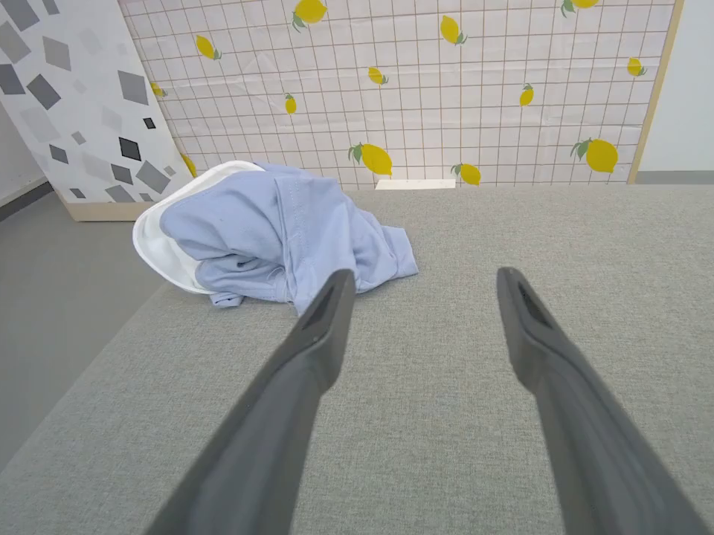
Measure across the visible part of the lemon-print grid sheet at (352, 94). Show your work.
True size ≈ 123.2 cm
Opposite edges: (156, 94), (651, 94)
Size in the image = 651 − 156 = 495 px
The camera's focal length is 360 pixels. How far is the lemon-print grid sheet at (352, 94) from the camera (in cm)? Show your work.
Distance from the camera = focal length × true size ÷ size in the image = 360 × 123.2 ÷ 495 = 89.6 cm
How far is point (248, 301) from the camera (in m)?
0.333
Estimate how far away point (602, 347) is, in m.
0.257
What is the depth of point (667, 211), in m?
0.399
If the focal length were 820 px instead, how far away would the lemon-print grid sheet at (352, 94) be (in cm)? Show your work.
Distance from the camera = focal length × true size ÷ size in the image = 820 × 123.2 ÷ 495 = 204.1 cm
